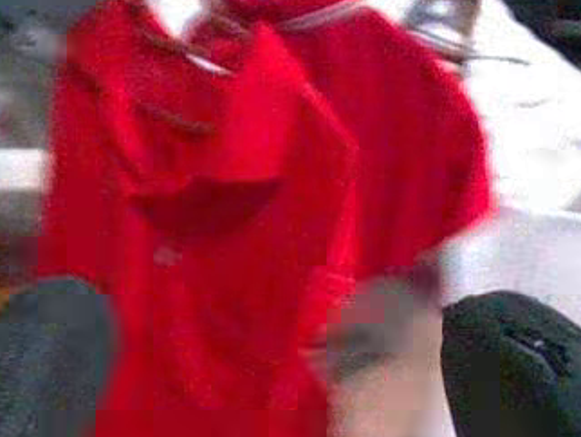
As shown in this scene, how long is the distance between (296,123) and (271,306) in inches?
4.96

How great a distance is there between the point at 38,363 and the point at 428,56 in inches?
17.56

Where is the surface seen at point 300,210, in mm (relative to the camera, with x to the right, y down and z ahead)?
(5, -5, 490)

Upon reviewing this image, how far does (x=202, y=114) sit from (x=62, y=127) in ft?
0.623

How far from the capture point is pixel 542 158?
0.569m

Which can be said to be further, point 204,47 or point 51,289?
point 204,47

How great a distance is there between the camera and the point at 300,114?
48.1 centimetres

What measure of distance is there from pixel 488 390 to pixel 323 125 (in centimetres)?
39.3

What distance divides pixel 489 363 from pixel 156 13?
20.58 inches

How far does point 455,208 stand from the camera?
474mm

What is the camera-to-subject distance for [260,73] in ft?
1.566

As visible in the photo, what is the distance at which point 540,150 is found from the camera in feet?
1.864

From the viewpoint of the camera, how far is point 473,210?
0.471 metres

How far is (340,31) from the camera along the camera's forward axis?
52.3cm

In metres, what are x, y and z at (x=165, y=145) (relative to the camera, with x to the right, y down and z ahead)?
(-0.098, -0.057, 0.566)

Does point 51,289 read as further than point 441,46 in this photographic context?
No

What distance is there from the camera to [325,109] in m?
0.475

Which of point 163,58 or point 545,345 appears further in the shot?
point 163,58

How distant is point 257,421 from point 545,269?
0.896ft

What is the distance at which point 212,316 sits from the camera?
21.75 inches

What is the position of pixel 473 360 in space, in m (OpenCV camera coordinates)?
(0.022, 0.018, 0.093)
